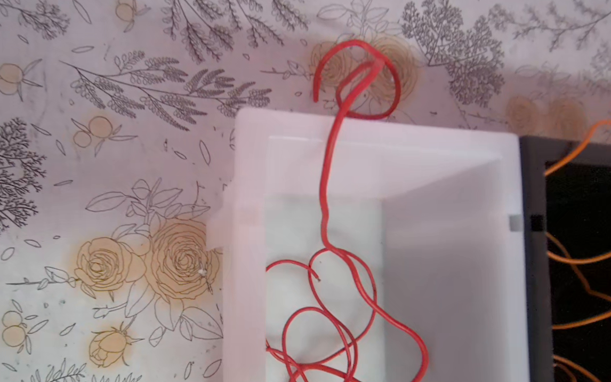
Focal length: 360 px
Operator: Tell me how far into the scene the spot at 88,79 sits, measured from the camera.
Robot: Around 17.9 cm.
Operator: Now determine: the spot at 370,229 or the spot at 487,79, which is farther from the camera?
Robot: The spot at 487,79 is more distant.
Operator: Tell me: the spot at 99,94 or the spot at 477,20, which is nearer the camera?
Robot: The closer one is the spot at 99,94.
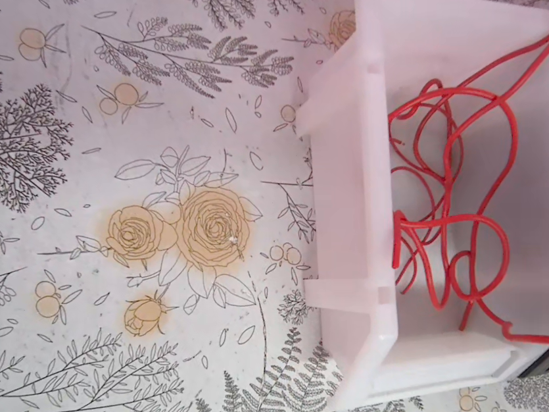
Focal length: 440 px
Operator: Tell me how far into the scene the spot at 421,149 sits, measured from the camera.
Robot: Around 28.4 cm.
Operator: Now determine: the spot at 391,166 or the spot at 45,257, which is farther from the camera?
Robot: The spot at 391,166 is more distant.
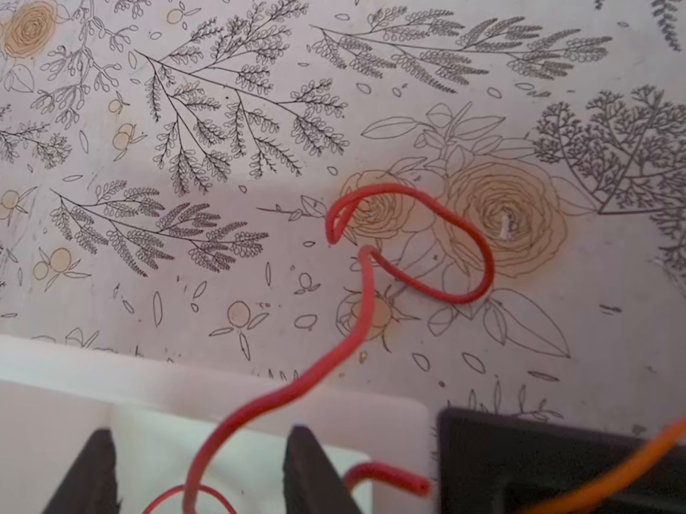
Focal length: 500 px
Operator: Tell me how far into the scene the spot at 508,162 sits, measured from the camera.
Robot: Around 20.0 cm.
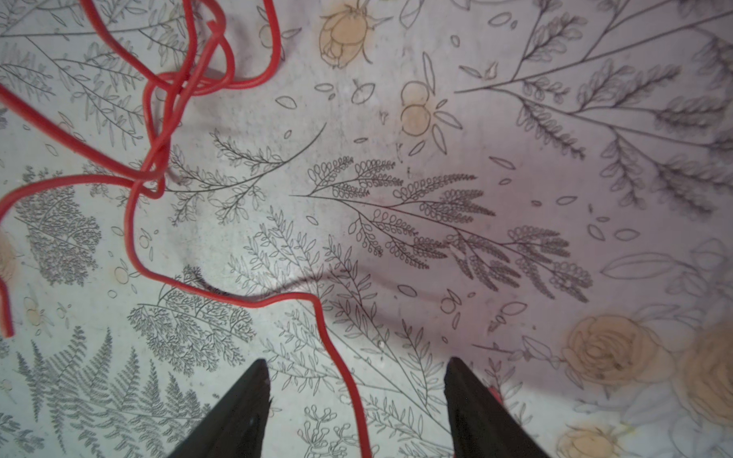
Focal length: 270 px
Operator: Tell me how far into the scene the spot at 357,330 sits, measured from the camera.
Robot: Around 11.9 cm.
